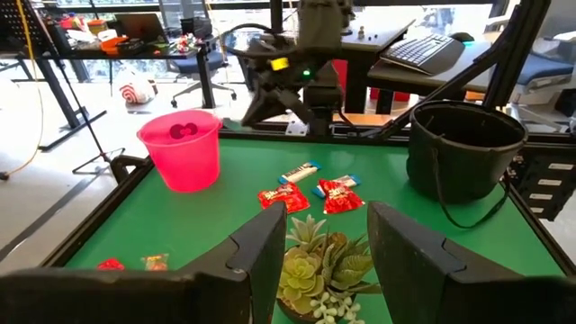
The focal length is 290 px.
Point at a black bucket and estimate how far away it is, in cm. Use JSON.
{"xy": [456, 129], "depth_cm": 57.2}
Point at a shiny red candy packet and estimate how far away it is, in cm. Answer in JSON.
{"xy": [343, 202], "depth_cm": 52.2}
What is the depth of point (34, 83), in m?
3.43
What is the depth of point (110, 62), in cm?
329.8
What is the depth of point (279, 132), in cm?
72.8
